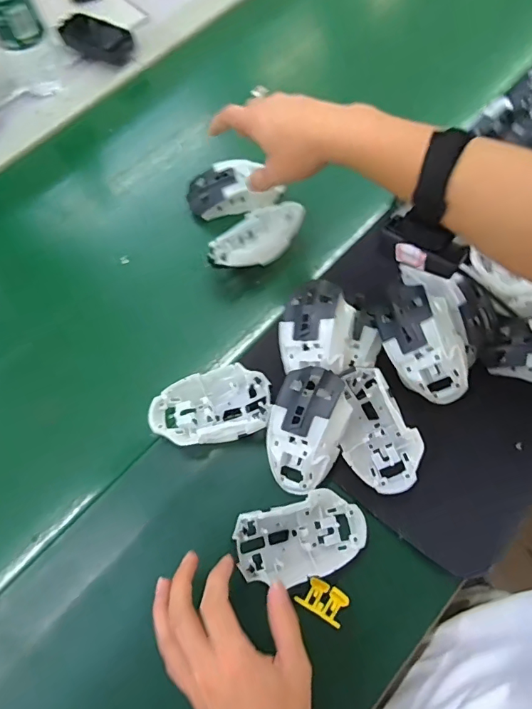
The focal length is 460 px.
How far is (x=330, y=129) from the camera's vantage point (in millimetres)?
376

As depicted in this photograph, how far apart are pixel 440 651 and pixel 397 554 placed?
0.093m

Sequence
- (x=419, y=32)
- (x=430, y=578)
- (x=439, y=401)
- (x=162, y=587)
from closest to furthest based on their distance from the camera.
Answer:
(x=162, y=587), (x=430, y=578), (x=439, y=401), (x=419, y=32)

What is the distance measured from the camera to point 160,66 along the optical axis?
0.728m

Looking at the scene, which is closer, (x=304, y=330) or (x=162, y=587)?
(x=162, y=587)

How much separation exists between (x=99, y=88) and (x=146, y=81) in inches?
3.94

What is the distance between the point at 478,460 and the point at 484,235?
213mm

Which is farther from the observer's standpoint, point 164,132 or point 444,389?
point 164,132

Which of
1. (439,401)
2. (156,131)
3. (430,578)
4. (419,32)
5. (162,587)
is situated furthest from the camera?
(419,32)

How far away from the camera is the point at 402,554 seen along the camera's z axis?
408mm

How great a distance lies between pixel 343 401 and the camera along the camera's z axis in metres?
0.413

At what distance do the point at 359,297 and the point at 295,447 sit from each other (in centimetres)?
17.4

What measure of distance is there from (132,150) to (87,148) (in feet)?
0.224

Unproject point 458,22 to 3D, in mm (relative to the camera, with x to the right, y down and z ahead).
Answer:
(756, -1293, 1868)

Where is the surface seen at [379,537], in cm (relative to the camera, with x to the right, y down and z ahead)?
(10.6, 16.9, 41.5)

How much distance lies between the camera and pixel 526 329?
1.454ft

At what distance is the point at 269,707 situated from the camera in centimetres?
28.5

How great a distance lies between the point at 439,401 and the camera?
44.1 cm

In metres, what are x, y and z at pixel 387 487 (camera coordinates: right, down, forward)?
(0.111, 0.121, 0.410)

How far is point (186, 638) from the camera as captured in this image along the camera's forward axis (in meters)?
0.315

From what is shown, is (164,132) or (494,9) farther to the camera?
(494,9)

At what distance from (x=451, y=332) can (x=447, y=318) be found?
1.4cm

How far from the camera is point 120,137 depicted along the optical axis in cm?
74.4
